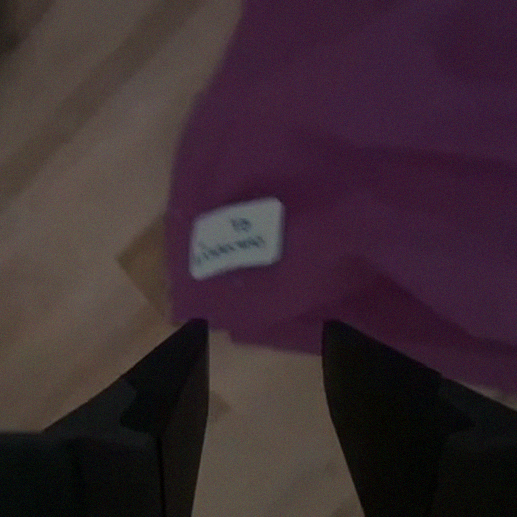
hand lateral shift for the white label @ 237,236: 0.6 centimetres left.
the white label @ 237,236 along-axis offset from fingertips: 13.2 centimetres.
